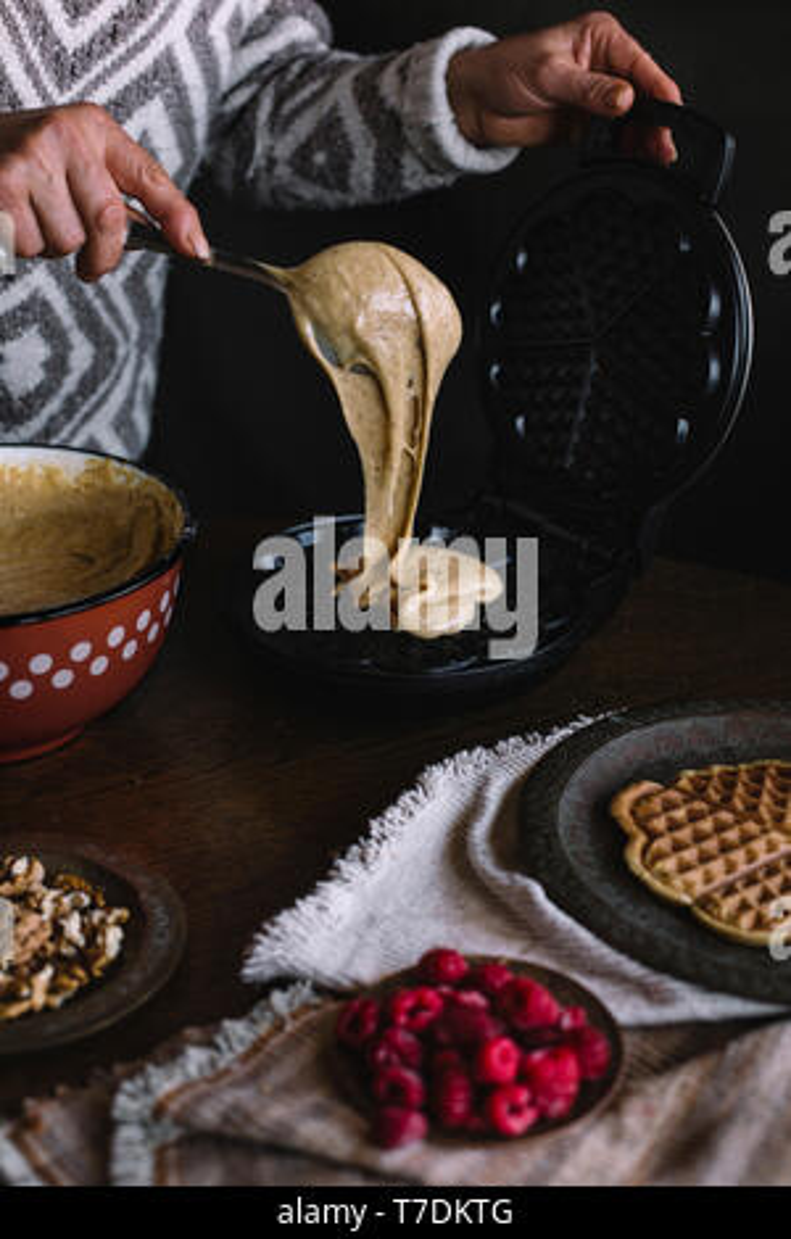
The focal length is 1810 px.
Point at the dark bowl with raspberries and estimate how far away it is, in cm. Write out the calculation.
Position in the image: (478, 1050)
Opposite edges: (338, 1053), (623, 1050)
Apparent size = sqrt((623 - 338)**2 + (1053 - 1050)**2) = 285 px
True size ~ 11.9 cm
Depth = focal length * true size / apparent size = 1810 * 11.9 / 285 = 75.6 cm
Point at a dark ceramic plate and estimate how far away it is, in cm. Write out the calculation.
Position in the image: (568, 997)
Opposite edges: (330, 1055), (623, 1047)
Apparent size = sqrt((623 - 330)**2 + (1055 - 1047)**2) = 293 px
True size ~ 12.3 cm
Depth = focal length * true size / apparent size = 1810 * 12.3 / 293 = 76.0 cm
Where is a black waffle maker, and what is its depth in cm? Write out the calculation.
Position in the image: (578, 402)
Opposite edges: (425, 691), (721, 133)
Apparent size = sqrt((721 - 425)**2 + (691 - 133)**2) = 632 px
True size ~ 42.1 cm
Depth = focal length * true size / apparent size = 1810 * 42.1 / 632 = 120.6 cm
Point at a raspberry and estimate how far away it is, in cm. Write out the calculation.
Position in the image: (552, 1079)
Opposite edges: (547, 1050), (560, 1116)
Apparent size = sqrt((560 - 547)**2 + (1116 - 1050)**2) = 67 px
True size ~ 2.7 cm
Depth = focal length * true size / apparent size = 1810 * 2.7 / 67 = 72.9 cm
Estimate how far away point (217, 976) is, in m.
0.84
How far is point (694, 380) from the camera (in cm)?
113.7
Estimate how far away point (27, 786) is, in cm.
99.1
